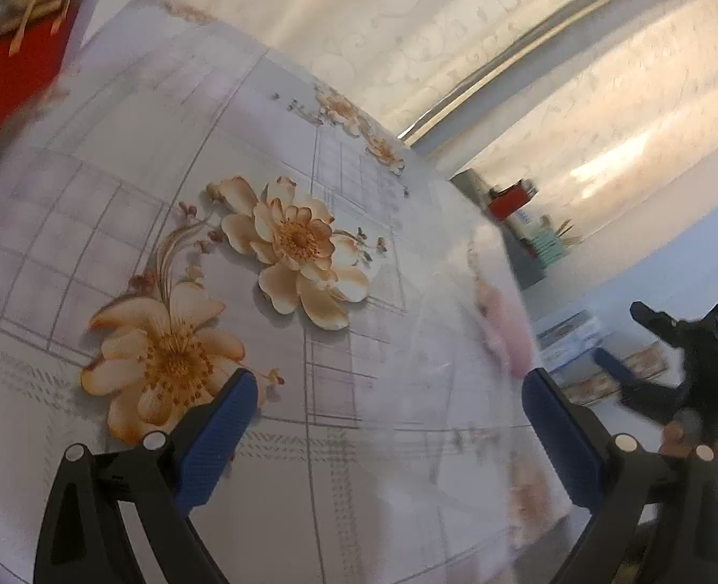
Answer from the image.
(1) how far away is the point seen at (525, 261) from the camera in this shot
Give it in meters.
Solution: about 1.134 m
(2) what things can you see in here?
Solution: a flower-patterned tablecloth, pale curtains, a pink item, a red item and the gripper
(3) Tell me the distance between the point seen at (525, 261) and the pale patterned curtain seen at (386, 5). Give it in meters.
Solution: about 1.004 m
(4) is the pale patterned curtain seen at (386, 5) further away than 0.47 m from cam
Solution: yes
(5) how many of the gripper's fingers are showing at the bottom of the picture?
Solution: there are two fingers showing.
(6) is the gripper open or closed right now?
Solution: it's open, with a wide gap between its fingers.
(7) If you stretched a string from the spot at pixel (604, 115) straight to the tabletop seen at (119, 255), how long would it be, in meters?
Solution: about 1.398 m
